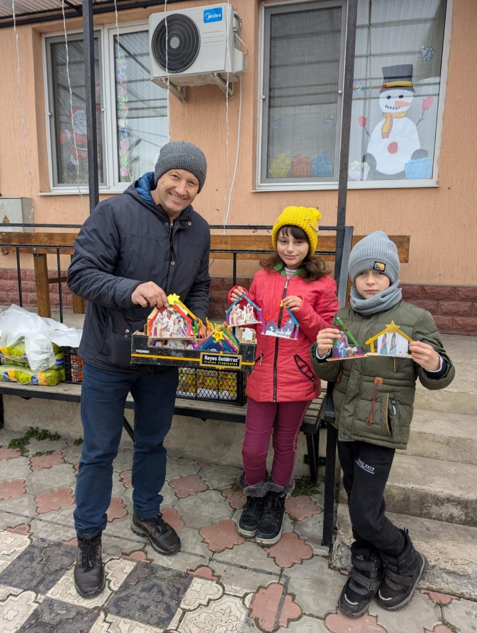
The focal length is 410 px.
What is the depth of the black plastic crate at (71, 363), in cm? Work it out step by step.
Endpoints: (72, 348), (74, 383)
True size ~ 26.4 cm
Apparent size = sqrt((74 - 72)**2 + (383 - 348)**2) = 35 px
Depth = focal length * true size / apparent size = 410 * 26.4 / 35 = 309.3 cm
